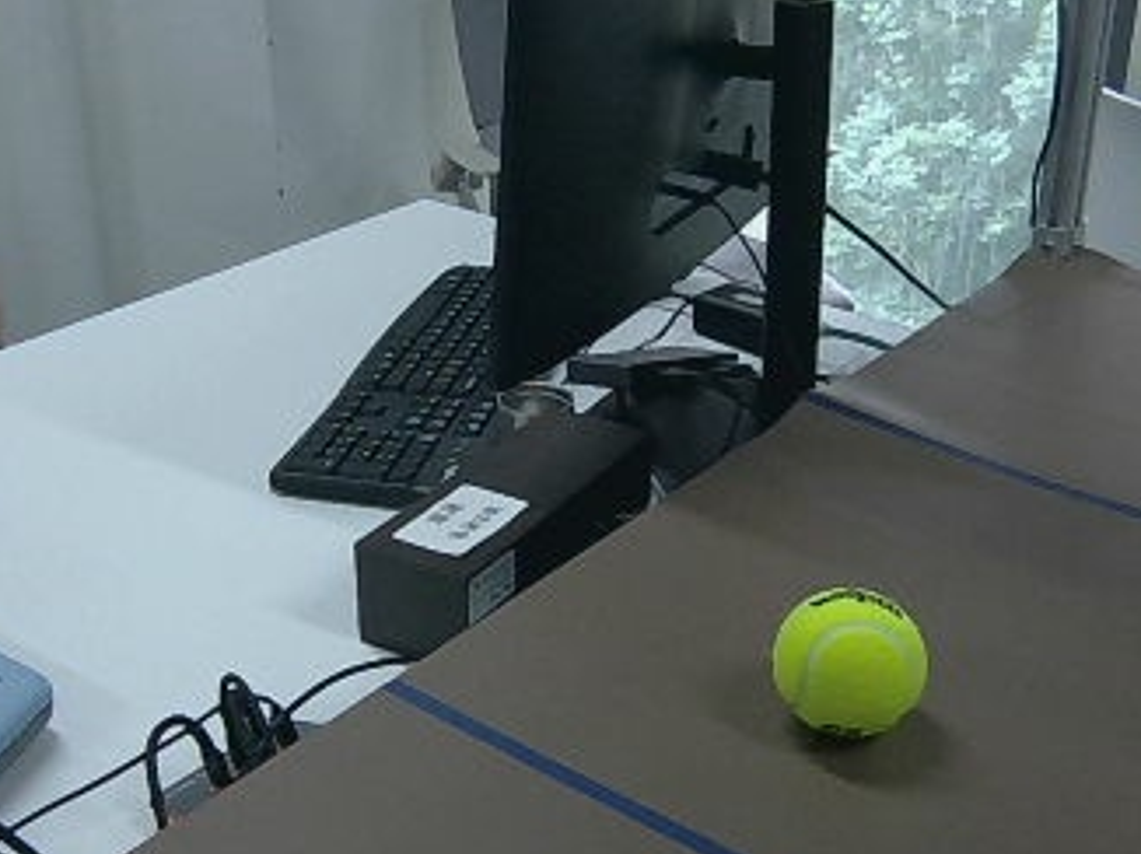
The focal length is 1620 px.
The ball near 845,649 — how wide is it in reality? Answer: 67 mm.
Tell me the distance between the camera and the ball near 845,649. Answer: 714 mm.
